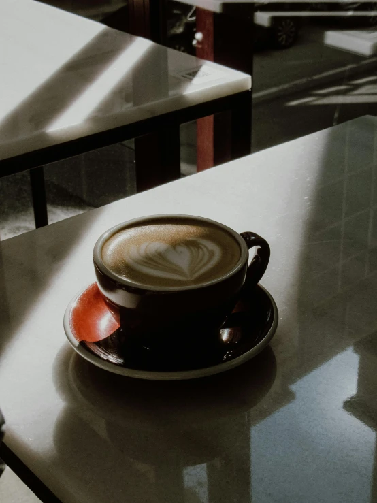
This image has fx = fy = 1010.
d(the espresso drink @ 171,254, the coffee cup @ 175,276)	0.029 m
measured distance the dark ceramic cup @ 183,301 to the saucer @ 166,364	0.053 m
the spot at pixel 375,269–the cup rim @ 156,288 distance	0.247 m
depth at the dark ceramic cup @ 183,301	0.668 m
spatial distance the spot at pixel 91,224 to the spot at pixel 192,185	0.129 m
nearest pick (the spot at pixel 91,224, the saucer @ 166,364)	The saucer @ 166,364
nearer item, the spot at pixel 73,278 vs the cup rim	The cup rim
depth of the coffee cup @ 175,276	0.697 m
